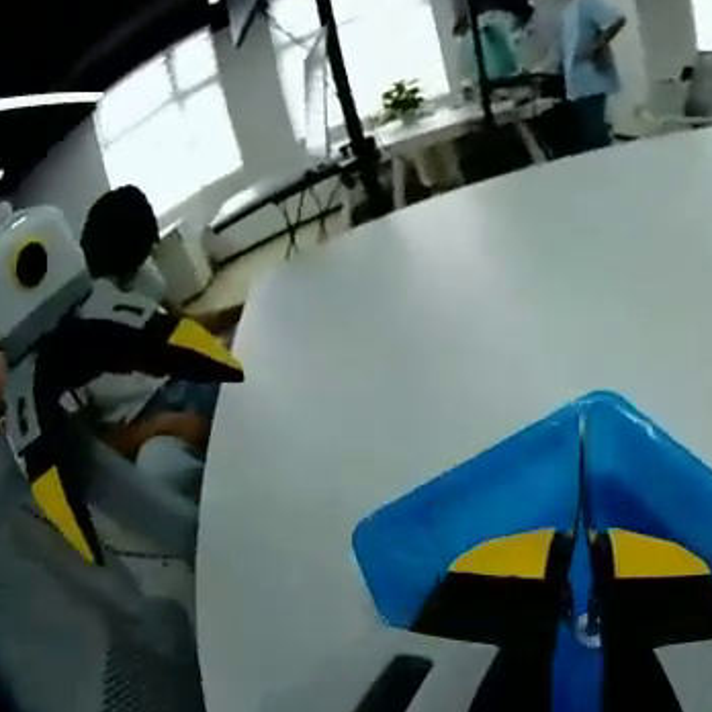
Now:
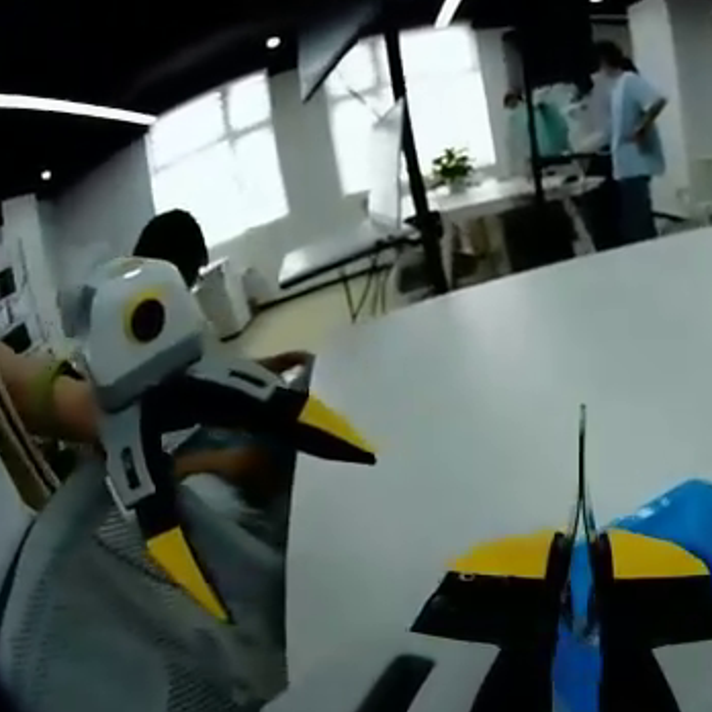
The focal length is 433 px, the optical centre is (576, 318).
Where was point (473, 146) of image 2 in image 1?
[424, 77]
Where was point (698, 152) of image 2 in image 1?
[657, 73]
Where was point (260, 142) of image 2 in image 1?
[209, 98]
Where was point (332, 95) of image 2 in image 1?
[277, 43]
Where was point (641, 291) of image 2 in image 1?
[587, 198]
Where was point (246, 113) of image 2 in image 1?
[192, 72]
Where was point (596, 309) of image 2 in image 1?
[537, 218]
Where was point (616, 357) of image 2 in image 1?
[556, 263]
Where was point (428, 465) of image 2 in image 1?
[349, 395]
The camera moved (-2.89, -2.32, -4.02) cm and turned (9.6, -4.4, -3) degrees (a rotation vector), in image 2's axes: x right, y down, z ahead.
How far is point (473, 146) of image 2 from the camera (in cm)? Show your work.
Same point in image 1: (424, 77)
Lens distortion: too large to triangulate
Estimated depth ≈ 383.4 cm
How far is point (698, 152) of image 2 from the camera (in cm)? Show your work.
Same point in image 1: (657, 73)
Lens distortion: too large to triangulate
Estimated depth ≈ 355.5 cm
